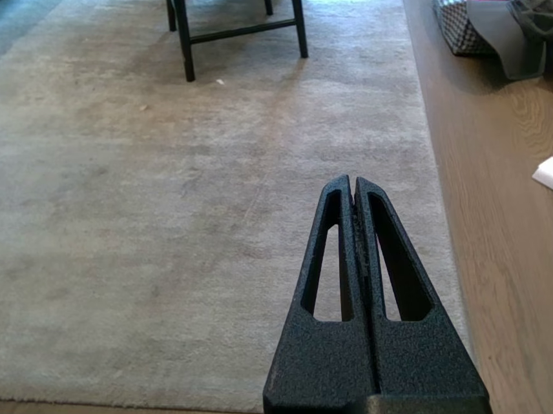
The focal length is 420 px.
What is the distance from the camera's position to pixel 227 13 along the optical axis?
1.715m

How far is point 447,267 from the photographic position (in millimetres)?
856

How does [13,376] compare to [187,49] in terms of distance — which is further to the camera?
[187,49]

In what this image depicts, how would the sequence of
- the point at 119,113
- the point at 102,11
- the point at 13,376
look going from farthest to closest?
the point at 102,11
the point at 119,113
the point at 13,376

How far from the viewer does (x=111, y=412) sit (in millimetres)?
735

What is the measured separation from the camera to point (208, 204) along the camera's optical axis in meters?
1.028

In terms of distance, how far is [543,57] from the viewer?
127.8 centimetres

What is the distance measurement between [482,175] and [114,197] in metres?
0.933

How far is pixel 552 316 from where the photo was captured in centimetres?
76.7

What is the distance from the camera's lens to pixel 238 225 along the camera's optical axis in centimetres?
97.6

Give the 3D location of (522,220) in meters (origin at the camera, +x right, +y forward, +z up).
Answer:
(0.582, 0.926, -0.033)

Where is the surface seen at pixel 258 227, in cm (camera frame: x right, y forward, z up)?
(-3.9, 96.9, -4.8)

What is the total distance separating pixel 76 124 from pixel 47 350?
703 mm

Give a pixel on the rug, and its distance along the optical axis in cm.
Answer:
(128, 222), 100.5 cm

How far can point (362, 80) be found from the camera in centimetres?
134.5

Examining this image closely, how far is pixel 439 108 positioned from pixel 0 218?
47.59 inches

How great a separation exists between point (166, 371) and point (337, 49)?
1.204m

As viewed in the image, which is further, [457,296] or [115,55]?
[115,55]
